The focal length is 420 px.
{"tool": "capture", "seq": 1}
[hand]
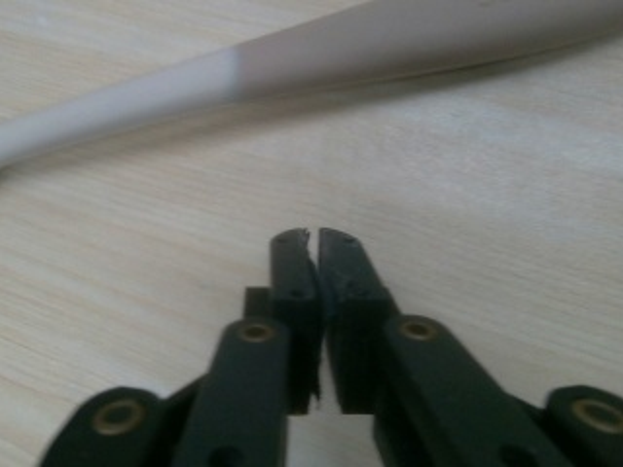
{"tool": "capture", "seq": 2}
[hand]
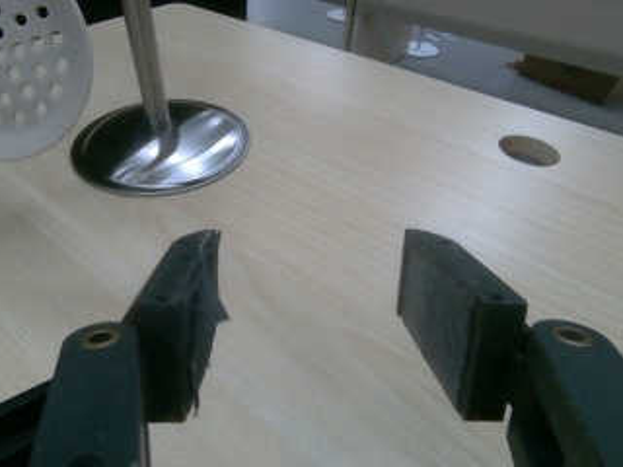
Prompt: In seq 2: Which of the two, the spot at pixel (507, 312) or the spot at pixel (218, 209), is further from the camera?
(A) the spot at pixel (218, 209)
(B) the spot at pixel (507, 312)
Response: A

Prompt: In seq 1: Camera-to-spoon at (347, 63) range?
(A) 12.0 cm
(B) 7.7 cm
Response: A

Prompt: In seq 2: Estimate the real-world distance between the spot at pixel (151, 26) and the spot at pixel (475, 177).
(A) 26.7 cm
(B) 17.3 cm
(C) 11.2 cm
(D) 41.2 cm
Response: A

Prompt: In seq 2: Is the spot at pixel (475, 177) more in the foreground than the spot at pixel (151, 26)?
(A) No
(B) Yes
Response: A

